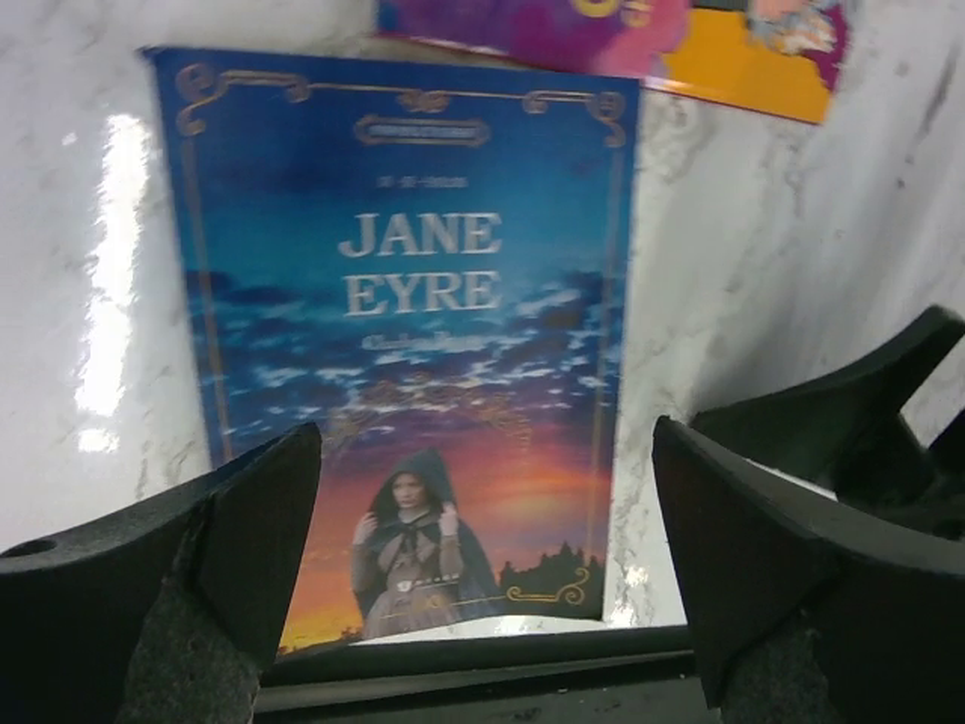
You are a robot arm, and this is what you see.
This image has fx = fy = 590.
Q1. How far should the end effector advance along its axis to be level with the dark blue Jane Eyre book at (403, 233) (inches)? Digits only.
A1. 3

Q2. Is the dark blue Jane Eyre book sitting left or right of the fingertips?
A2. left

